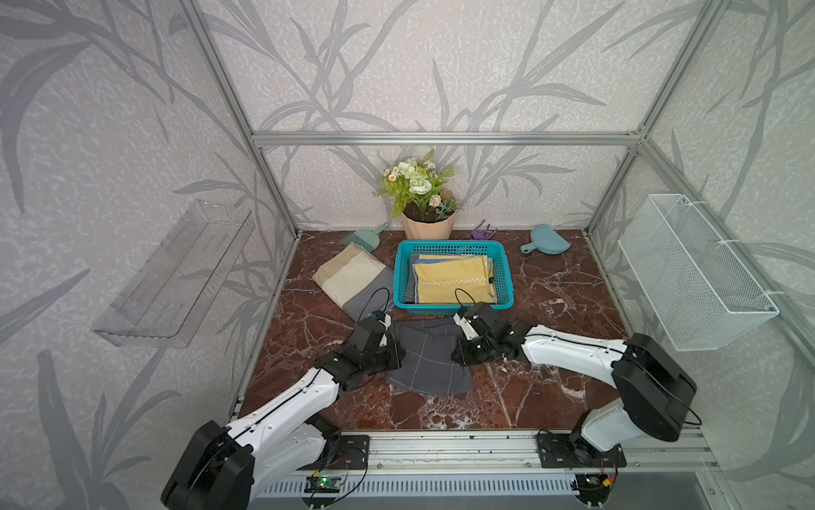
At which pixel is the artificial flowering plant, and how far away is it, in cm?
(414, 187), 91.4 cm
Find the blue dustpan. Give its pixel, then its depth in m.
(544, 238), 1.202 m
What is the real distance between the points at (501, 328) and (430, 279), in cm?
37.4
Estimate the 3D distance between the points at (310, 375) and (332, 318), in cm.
43.4
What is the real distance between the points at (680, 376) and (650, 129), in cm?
77.2
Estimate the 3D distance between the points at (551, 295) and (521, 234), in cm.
28.0
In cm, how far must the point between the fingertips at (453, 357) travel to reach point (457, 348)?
5.1
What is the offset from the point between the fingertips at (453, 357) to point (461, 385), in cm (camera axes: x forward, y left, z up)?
-5.0, -1.7, -5.6
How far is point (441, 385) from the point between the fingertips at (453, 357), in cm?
8.0
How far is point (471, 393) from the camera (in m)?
0.844
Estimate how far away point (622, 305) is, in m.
1.071
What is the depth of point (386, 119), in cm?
93.9
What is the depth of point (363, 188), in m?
1.137
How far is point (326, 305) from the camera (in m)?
1.019
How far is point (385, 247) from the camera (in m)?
1.180
